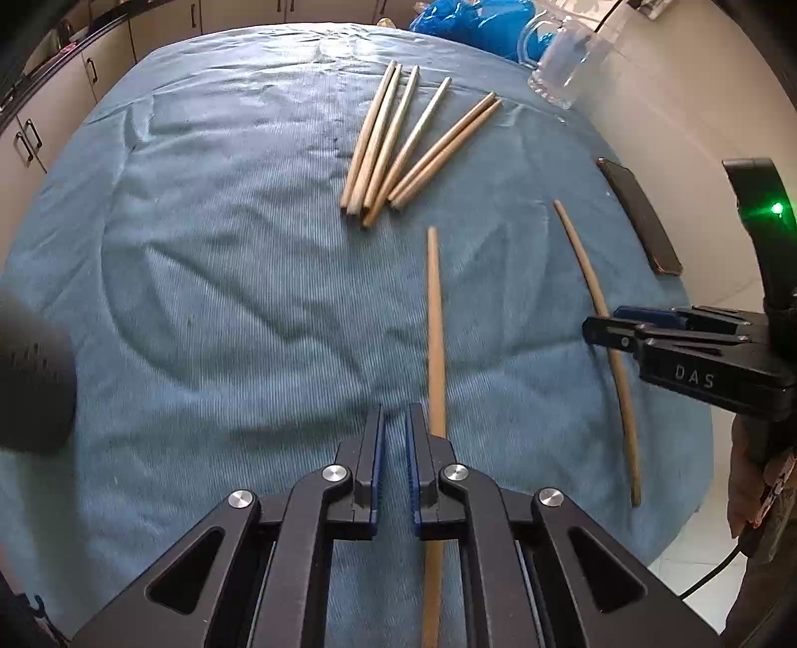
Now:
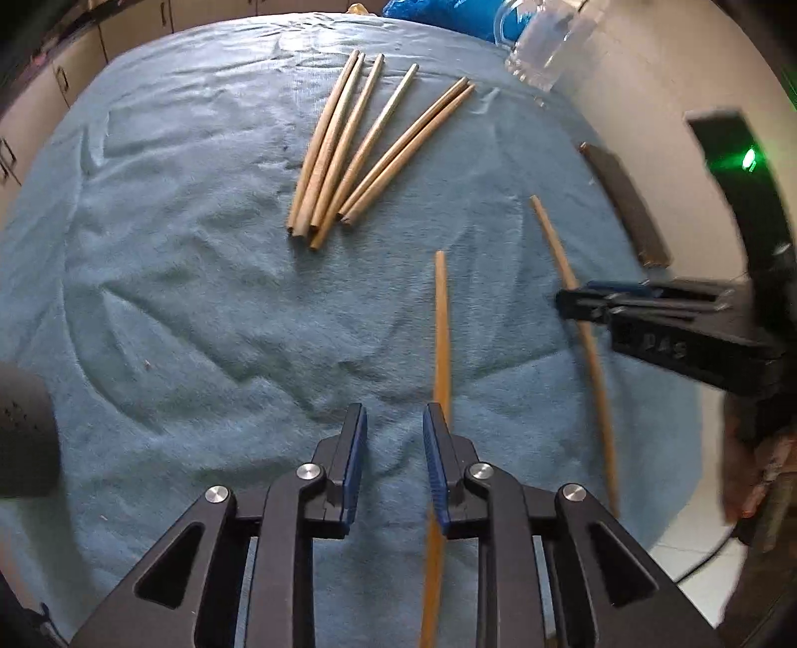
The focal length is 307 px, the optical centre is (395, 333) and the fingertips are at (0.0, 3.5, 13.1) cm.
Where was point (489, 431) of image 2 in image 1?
[524, 406]
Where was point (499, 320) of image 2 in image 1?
[531, 304]
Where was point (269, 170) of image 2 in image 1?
[320, 157]
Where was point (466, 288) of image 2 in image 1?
[501, 273]
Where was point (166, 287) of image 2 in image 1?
[216, 249]
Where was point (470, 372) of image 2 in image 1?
[505, 350]
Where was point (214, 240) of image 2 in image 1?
[267, 212]
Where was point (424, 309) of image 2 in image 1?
[463, 288]
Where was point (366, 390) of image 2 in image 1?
[411, 357]
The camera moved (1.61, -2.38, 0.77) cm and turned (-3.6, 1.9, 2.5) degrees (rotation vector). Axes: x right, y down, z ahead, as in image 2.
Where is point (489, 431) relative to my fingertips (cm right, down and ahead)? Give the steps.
Match in image 1: (524, 406)
Lens distortion: small
Corrected for the turn = (524, 406) rotated by (3.6, -1.9, -2.5) degrees = (513, 380)
Parallax in y = 380 - 431 = -51 px
Pixels from centre = 380 - 333 = 47 px
Depth = (focal length · move down - pixels from centre · move ahead) / parallax = (307 · (-2.38) - 47 · 0.77) / (-51) = (-730.66 - 36.19) / (-51) = -766.85 / (-51) = 15.0 cm
Right of the camera ≈ 4.9 cm
Down from the camera ≈ 5.2 cm
Offset = (right, down, depth) - fingertips = (4.9, 5.2, 15.0) - (0.0, 3.5, 13.1) = (4.9, 1.7, 1.9) cm
Would the fingertips close on that exact spot? no
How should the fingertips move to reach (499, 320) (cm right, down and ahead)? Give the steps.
Match in image 1: (531, 304)
Lens distortion: small
Corrected for the turn = (531, 304) rotated by (3.6, -1.9, -2.5) degrees = (518, 279)
Parallax in y = 279 - 320 = -41 px
Pixels from centre = 279 - 333 = -54 px
Depth = (focal length · move down - pixels from centre · move ahead) / parallax = (307 · (-2.38) - (-54) · 0.77) / (-41) = (-730.66 - (-41.58)) / (-41) = -689.08 / (-41) = 16.8 cm
Right of the camera ≈ 5.9 cm
Down from the camera ≈ -0.7 cm
Offset = (right, down, depth) - fingertips = (5.9, -0.7, 16.8) - (0.0, 3.5, 13.1) = (5.9, -4.2, 3.7) cm
Would the fingertips close on that exact spot? no
